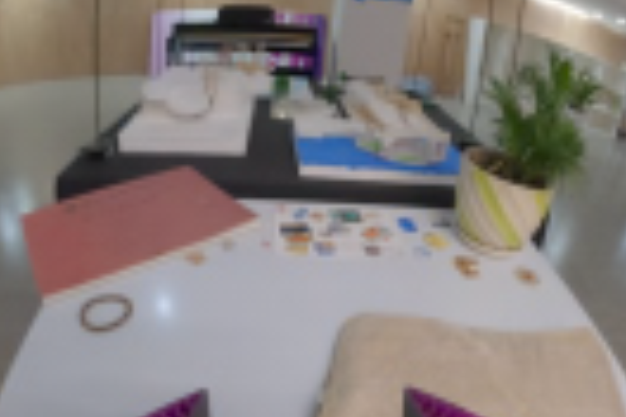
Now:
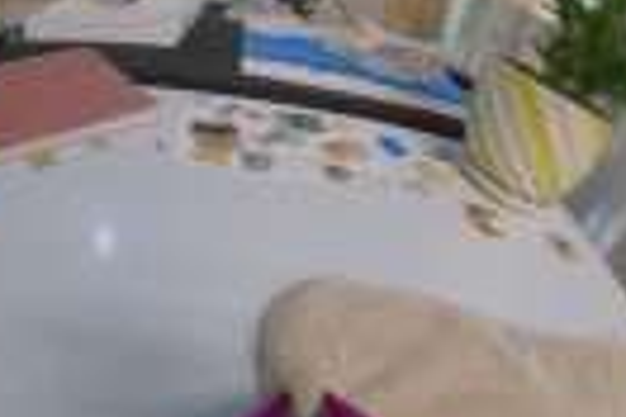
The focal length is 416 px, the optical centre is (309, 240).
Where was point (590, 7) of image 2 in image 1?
[525, 111]
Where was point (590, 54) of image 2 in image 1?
[531, 143]
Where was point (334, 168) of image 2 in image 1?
[370, 247]
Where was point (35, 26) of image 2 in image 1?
[128, 141]
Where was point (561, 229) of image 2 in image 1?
[529, 264]
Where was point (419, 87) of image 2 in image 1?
[429, 167]
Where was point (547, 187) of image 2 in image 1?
[509, 239]
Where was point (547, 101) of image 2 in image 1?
[498, 187]
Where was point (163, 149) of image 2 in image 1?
[268, 246]
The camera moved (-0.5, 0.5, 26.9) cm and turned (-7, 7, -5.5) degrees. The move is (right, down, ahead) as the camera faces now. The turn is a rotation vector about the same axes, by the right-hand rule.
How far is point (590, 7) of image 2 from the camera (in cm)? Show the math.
Match in image 1: (525, 111)
Lens distortion: too large to triangulate
Depth ≈ 32.4 cm
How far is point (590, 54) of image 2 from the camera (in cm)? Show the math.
Match in image 1: (531, 143)
Lens distortion: too large to triangulate
Depth ≈ 33.4 cm
